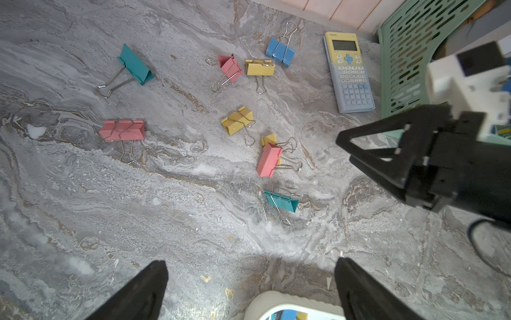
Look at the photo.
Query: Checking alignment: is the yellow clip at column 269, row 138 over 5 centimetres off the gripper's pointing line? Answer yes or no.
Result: no
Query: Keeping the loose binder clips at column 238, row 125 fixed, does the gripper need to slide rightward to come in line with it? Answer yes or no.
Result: no
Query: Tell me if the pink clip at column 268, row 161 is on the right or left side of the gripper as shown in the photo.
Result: right
